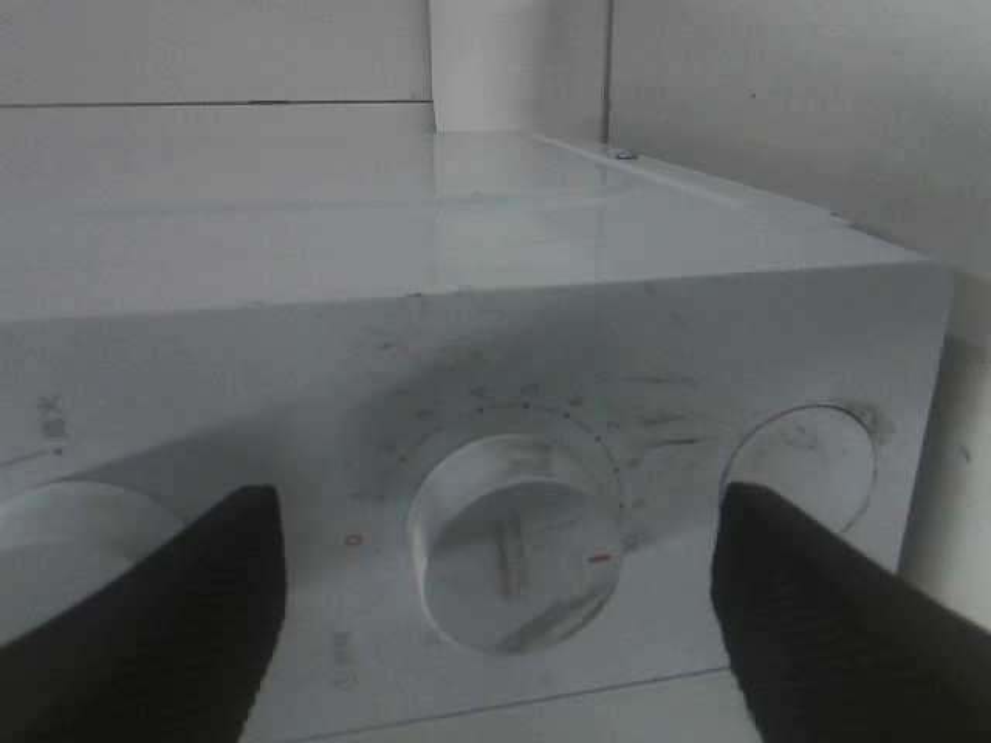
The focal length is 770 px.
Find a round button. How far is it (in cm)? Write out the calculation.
Position in the image: (514, 525)
Opposite edges: (502, 436), (532, 650)
Size in pixels = √((532 - 502)² + (650 - 436)²) = 216 px
Physical size ≈ 4.0 cm
Depth = focal length × physical size / size in pixels = 770 × 4.0 / 216 = 14.3 cm
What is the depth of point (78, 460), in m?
0.13
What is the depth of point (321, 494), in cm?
14.3
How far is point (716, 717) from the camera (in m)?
0.18
